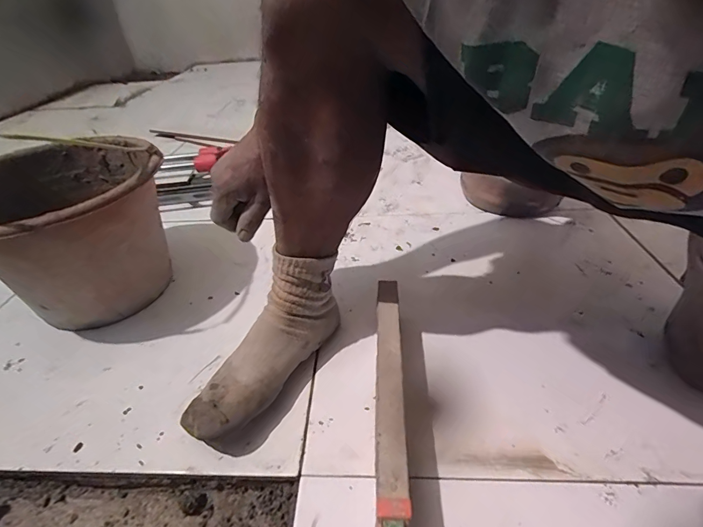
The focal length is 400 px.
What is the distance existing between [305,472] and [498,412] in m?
0.206

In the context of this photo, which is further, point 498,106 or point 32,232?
point 32,232

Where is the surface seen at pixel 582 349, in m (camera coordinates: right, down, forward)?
(0.279, 0.103, 0.480)

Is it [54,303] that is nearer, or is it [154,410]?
[154,410]

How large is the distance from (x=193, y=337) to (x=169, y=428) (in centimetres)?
13.2

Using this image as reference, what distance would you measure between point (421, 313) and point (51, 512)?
18.34 inches

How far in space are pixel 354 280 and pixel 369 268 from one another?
39 millimetres

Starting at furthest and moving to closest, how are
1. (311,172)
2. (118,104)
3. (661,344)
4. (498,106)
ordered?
(118,104), (661,344), (311,172), (498,106)

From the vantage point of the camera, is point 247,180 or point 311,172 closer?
point 311,172

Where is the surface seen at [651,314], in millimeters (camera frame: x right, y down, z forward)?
(390, 66, 519)

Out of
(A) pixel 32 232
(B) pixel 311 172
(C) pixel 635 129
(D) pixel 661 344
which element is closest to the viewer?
(C) pixel 635 129

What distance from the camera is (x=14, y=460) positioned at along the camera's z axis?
1.301ft

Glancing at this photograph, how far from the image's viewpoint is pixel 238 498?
39.2 cm

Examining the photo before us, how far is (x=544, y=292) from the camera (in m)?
0.565

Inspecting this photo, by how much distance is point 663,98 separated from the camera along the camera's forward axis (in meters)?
0.165

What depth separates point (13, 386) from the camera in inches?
19.04

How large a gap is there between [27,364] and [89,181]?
0.297 meters

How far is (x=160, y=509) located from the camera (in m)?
0.392

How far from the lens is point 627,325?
1.659 ft

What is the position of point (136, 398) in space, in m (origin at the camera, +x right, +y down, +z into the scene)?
(-0.247, 0.155, 0.453)

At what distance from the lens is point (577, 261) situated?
618 millimetres

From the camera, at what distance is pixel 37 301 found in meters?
0.509

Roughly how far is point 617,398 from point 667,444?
54 millimetres
